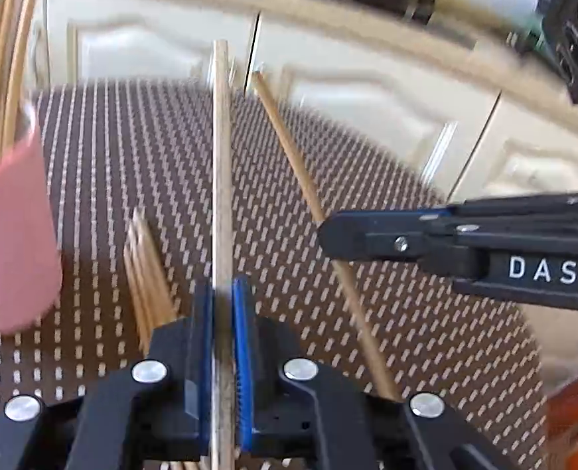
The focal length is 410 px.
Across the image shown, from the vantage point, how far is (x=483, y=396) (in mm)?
241

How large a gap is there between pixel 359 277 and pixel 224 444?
198 millimetres

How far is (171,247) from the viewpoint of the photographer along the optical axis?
0.863ft

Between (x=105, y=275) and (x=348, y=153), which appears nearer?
(x=105, y=275)

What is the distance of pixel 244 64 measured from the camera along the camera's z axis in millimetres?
632

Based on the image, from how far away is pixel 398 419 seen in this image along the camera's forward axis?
79 mm

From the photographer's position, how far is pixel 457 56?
0.567m

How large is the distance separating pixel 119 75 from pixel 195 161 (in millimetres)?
468

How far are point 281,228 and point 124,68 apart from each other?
0.547m

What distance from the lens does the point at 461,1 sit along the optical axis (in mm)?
962

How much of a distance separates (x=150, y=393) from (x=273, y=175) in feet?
0.950

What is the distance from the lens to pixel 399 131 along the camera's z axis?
0.684 meters

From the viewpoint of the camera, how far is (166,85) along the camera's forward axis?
0.422 metres

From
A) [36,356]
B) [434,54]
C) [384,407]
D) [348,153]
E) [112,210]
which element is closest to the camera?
[384,407]

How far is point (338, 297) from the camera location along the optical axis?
0.271 m

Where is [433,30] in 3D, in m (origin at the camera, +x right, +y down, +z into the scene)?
(0.264, -0.337, 0.611)

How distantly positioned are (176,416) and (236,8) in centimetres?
63.0

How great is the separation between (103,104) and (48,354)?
0.275 meters

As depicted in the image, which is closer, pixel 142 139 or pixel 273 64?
pixel 142 139

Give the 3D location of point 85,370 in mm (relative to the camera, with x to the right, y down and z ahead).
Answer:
(-103, 74, 187)

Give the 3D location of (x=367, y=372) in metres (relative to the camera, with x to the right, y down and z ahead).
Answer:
(0.050, 0.083, 0.236)

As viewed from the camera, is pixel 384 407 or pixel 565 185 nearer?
pixel 384 407

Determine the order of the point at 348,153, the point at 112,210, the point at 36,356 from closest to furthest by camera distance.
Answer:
the point at 36,356, the point at 112,210, the point at 348,153
